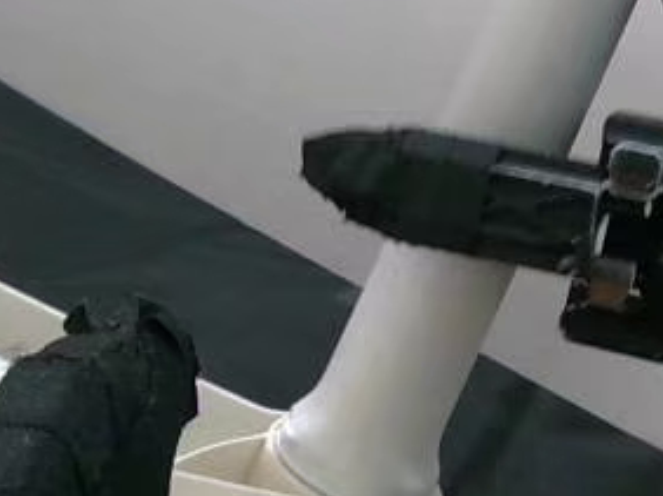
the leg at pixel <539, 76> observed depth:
9.5 in
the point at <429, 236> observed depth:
9.2 in
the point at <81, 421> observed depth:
3.0 in
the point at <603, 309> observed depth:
9.0 in
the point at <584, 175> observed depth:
8.7 in
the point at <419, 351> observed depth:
10.9 in
